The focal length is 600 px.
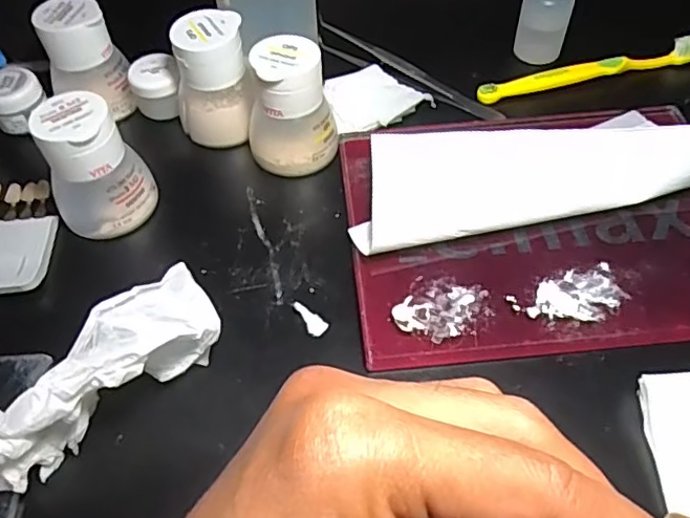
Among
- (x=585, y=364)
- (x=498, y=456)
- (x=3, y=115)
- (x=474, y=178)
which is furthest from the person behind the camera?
(x=3, y=115)

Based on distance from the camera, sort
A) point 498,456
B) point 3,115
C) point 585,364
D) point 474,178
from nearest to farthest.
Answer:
point 498,456
point 585,364
point 474,178
point 3,115

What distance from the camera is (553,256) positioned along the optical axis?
297 millimetres

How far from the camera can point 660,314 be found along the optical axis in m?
0.273

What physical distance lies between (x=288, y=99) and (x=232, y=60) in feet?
0.153

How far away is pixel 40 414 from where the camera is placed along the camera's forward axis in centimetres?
21.9

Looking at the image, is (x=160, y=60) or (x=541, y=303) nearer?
(x=541, y=303)

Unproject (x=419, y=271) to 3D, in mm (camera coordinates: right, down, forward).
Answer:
(36, 6, 293)

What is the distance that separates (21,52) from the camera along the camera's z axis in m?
0.398

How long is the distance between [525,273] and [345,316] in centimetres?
8.8

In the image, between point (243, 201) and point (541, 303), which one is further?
point (243, 201)

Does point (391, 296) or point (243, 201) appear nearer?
point (391, 296)

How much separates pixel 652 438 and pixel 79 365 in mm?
228

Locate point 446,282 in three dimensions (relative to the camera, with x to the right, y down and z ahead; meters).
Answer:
(0.048, 0.011, 0.284)

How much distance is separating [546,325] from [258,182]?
17.3 centimetres

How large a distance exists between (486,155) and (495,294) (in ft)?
0.246

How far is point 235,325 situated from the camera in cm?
28.4

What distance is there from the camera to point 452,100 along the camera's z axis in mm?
369

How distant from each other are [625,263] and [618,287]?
1.6cm

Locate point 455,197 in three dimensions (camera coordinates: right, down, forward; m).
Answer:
(0.055, -0.030, 0.299)

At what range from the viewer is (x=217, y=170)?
1.193 feet

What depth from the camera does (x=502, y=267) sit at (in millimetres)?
291

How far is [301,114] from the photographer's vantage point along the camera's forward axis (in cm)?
32.1
